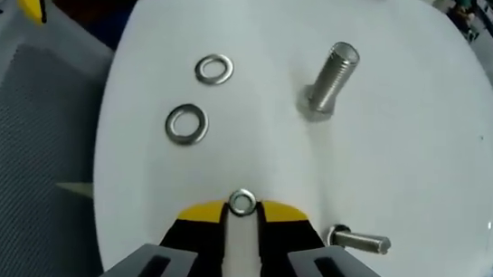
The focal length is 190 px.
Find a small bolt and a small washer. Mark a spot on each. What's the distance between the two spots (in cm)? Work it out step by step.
Small bolt: at (357, 240), depth ≈ 7.3 cm
Small washer: at (242, 203), depth ≈ 12.2 cm
Gap across the image ≈ 6.2 cm
Depth gap = 12.2 − 7.3 = 4.9 cm
Total distance = √(gap across the image² + depth gap²) = √(6.2² + 4.9²) = 7.9 cm
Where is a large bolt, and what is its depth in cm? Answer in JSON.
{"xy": [330, 83], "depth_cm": 11.3}
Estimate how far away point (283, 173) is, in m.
0.13
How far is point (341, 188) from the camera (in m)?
0.12
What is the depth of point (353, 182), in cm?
12.4
